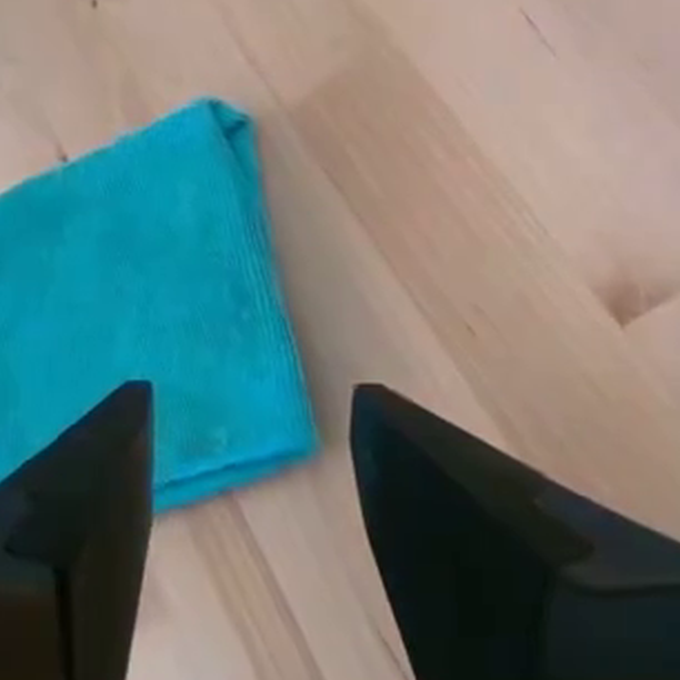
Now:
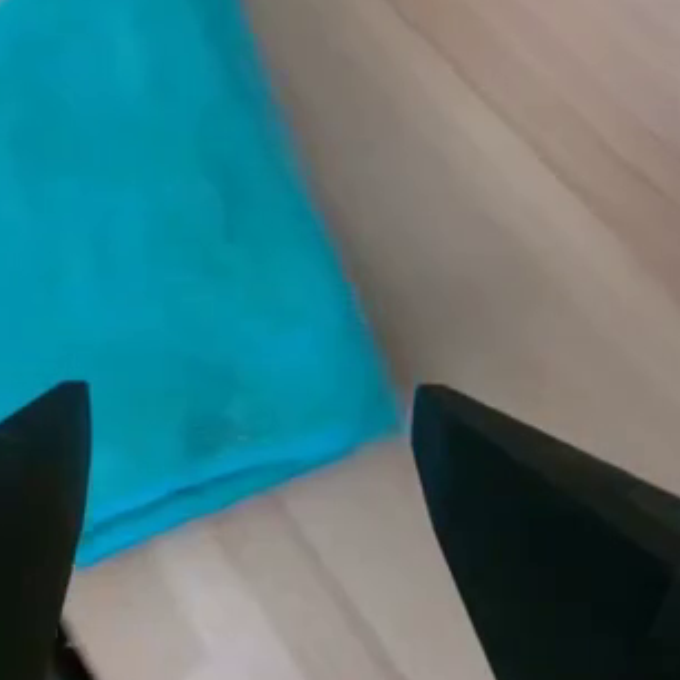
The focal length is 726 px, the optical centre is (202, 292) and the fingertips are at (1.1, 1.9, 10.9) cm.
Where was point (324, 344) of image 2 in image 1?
[278, 390]
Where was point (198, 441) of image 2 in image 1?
[188, 450]
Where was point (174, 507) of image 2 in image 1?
[164, 498]
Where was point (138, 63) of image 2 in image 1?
[192, 209]
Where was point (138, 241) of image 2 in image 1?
[172, 316]
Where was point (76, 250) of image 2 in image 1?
[129, 315]
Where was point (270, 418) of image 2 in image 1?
[238, 437]
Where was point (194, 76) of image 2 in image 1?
[225, 224]
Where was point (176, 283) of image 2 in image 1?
[192, 345]
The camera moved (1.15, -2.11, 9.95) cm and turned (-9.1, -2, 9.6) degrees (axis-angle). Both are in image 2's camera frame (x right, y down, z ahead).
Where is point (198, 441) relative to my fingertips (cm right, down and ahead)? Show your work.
Match in image 1: (188, 450)
Lens distortion: small
Corrected for the turn = (188, 450) rotated by (9.1, 2, -9.6) degrees = (230, 331)
Parallax in y = 331 - 441 = -110 px
Pixels from centre = 331 - 292 = 39 px
Depth = (focal length * move down - pixels from centre * move ahead) / parallax = (726 * (-2.11) - 39 * 9.95) / (-110) = (-1531.86 - 388.05) / (-110) = -1919.91 / (-110) = 17.5 cm
Right of the camera = (x - centre x) * depth / focal length = (198 - 202) * 17.5 / 726 = -0.1 cm
Down from the camera = (y - centre y) * depth / focal length = (441 - 292) * 17.5 / 726 = 3.6 cm
Offset = (right, down, depth) - fingertips = (-0.1, 3.6, 17.5) - (1.1, 1.9, 10.9) = (-1.2, 1.7, 6.6) cm
If I closed now, would that point be between the fingertips? no
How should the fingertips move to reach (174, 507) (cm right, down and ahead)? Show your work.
Match in image 1: (164, 498)
Lens distortion: small
Corrected for the turn = (164, 498) rotated by (9.1, 2, -9.6) degrees = (214, 379)
Parallax in y = 379 - 507 = -128 px
Pixels from centre = 379 - 292 = 87 px
Depth = (focal length * move down - pixels from centre * move ahead) / parallax = (726 * (-2.11) - 87 * 9.95) / (-128) = (-1531.86 - 865.65) / (-128) = -2397.51 / (-128) = 18.7 cm
Right of the camera = (x - centre x) * depth / focal length = (174 - 202) * 18.7 / 726 = -0.7 cm
Down from the camera = (y - centre y) * depth / focal length = (507 - 292) * 18.7 / 726 = 5.5 cm
Offset = (right, down, depth) - fingertips = (-0.7, 5.5, 18.7) - (1.1, 1.9, 10.9) = (-1.8, 3.6, 7.8) cm
If I closed now, would that point be between the fingertips? no
